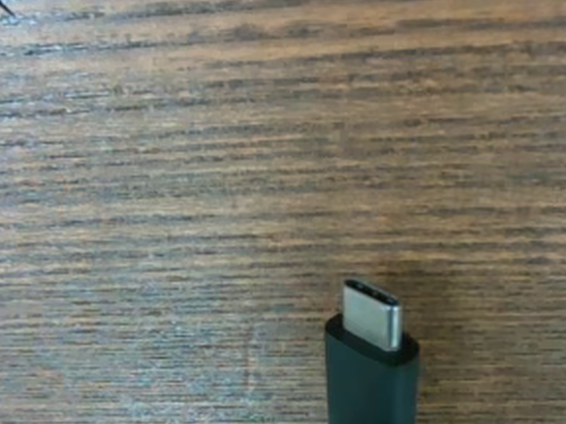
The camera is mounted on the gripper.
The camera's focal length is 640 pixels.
In this image, the depth of the spot at <194, 22> is roughly 7.4 cm.
The distance between the camera and the spot at <452, 75> comes out to 7.0 cm.
The distance of the spot at <212, 125> from the spot at <271, 38> is about 1.2 cm.
The straight-line distance between the spot at <194, 22> and the spot at <452, 75> is 2.9 cm.
The distance from the spot at <141, 314> to the spot at <125, 64> is 3.3 cm.
